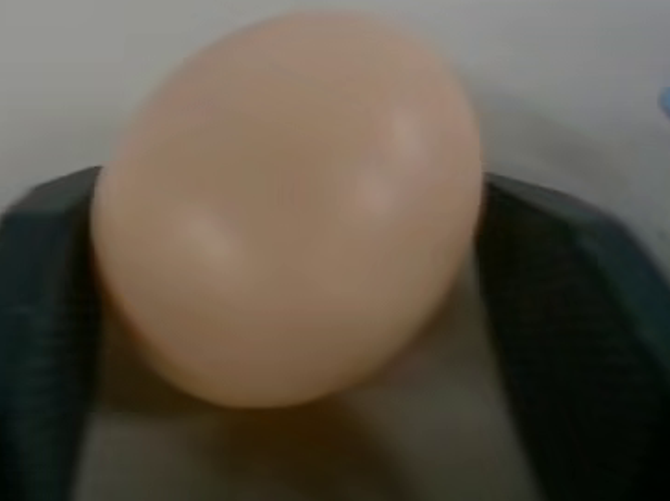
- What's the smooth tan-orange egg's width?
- 4.7 cm
